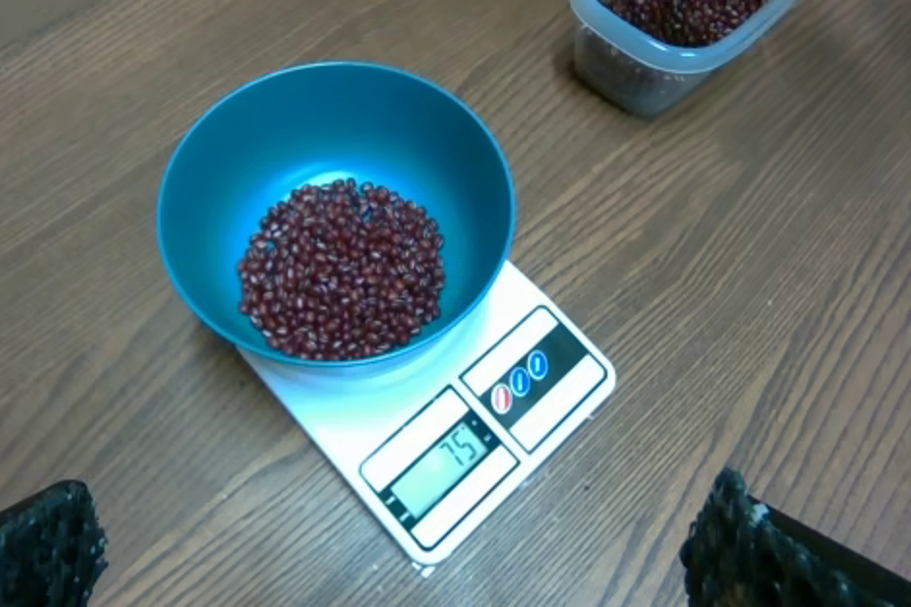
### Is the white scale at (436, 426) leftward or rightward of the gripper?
Right

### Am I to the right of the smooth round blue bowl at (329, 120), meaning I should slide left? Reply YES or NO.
YES

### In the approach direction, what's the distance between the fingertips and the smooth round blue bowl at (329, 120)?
29.3cm

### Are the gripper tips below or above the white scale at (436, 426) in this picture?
Below

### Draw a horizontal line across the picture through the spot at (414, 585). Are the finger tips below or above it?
Above

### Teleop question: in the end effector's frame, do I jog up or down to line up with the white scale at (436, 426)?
Down

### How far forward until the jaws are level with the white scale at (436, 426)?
19.8cm

